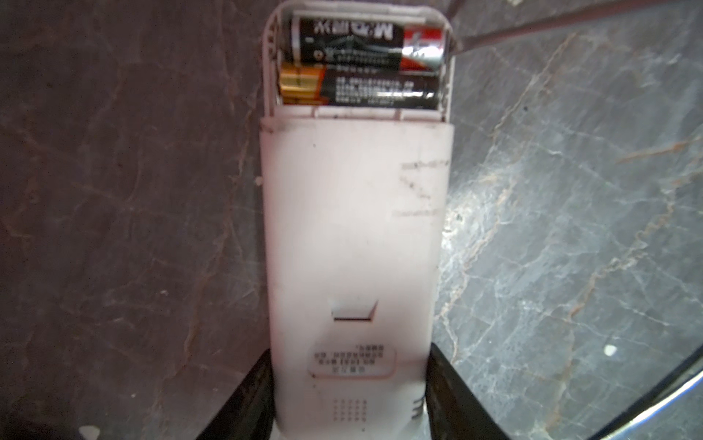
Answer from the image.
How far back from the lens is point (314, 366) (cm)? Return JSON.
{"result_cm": 7.8}
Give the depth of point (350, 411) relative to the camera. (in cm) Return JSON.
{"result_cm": 8.1}
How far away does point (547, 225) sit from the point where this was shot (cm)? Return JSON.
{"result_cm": 8.8}
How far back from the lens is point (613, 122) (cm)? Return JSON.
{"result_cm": 8.1}
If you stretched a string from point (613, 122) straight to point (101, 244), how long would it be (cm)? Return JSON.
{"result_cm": 17.9}
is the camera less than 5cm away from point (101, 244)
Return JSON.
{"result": false}
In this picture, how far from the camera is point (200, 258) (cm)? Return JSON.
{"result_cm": 8.9}
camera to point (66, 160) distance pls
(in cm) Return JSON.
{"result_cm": 8.2}
